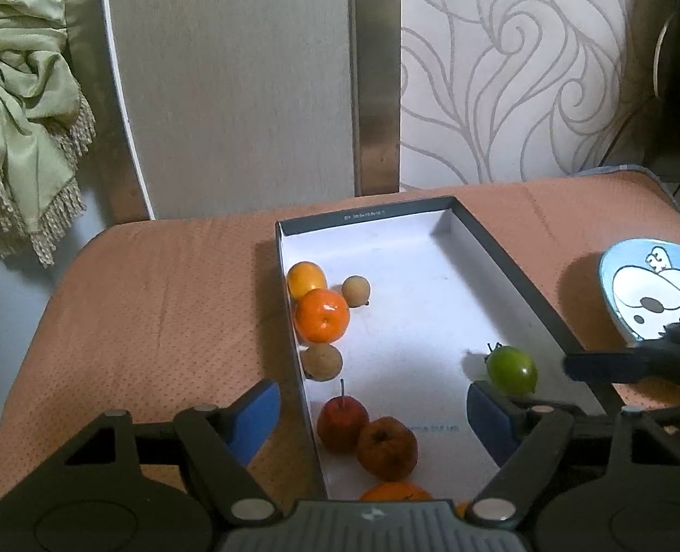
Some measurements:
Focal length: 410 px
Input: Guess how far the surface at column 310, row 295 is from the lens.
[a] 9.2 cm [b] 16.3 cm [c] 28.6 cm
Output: [c] 28.6 cm
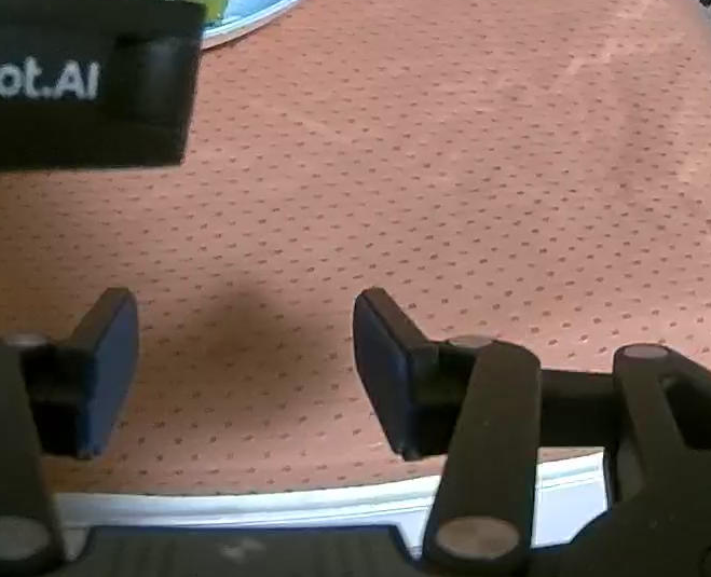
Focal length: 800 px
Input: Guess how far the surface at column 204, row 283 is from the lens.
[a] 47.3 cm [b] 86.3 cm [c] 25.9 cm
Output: [c] 25.9 cm
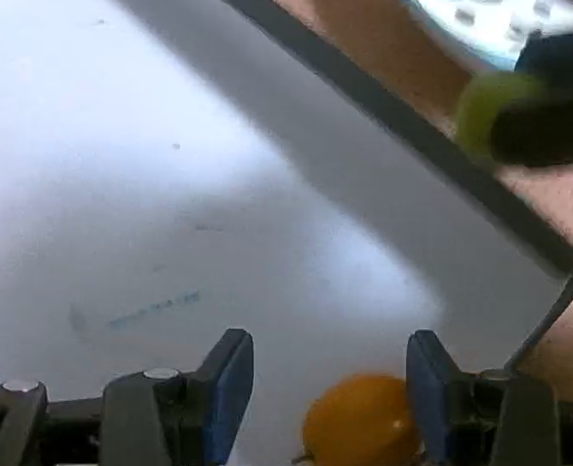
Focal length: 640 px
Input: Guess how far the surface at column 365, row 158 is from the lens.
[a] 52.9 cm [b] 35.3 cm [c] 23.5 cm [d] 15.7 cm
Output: [c] 23.5 cm
